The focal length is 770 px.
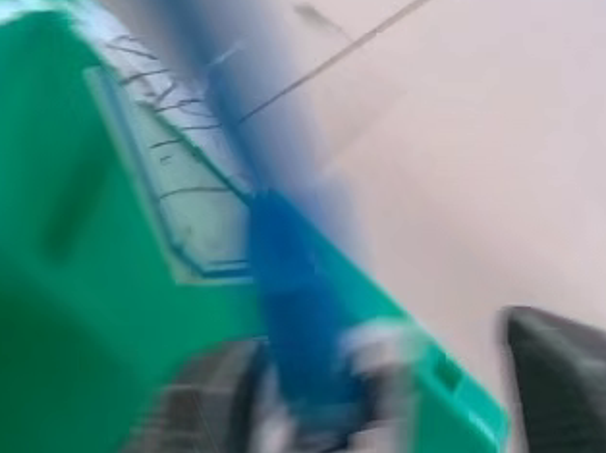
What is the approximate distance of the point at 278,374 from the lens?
9.8 centimetres

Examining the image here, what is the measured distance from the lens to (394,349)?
0.10m

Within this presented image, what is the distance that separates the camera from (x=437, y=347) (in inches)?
6.50

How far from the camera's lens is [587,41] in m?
0.50

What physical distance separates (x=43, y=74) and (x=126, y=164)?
27mm

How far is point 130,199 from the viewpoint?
0.18 m

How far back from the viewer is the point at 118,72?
0.547 ft

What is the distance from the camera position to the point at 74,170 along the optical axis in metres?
0.18

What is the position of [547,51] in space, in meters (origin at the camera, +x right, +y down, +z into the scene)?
(0.144, -0.103, 0.464)

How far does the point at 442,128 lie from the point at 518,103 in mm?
72

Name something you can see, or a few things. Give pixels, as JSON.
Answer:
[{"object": "blue cable", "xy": [278, 261]}]

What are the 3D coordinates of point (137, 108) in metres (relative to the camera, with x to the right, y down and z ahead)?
(-0.035, -0.025, 0.168)

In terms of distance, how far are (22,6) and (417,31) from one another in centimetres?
26.0

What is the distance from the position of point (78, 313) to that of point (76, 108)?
2.14 inches

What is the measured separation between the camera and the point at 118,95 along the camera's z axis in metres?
0.17
